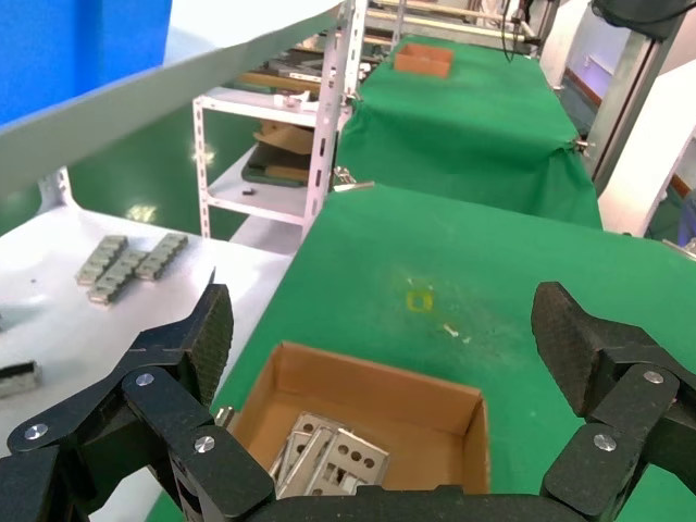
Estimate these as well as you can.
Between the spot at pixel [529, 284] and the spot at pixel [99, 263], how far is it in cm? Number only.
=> 60.7
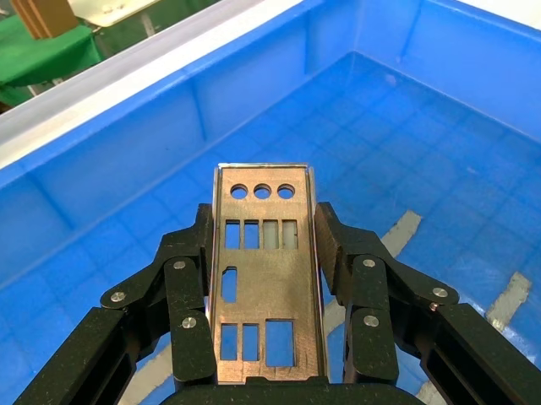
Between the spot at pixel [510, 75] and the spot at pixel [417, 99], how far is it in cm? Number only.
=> 7.0
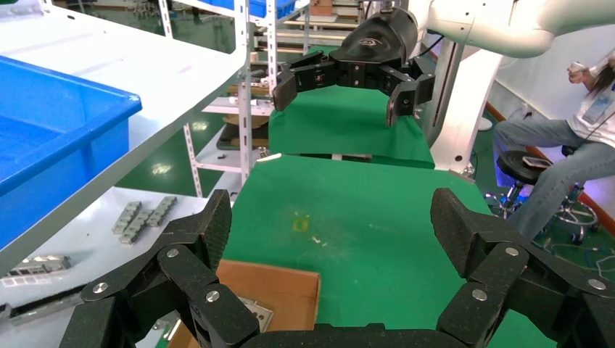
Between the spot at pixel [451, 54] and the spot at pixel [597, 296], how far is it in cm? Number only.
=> 187.8
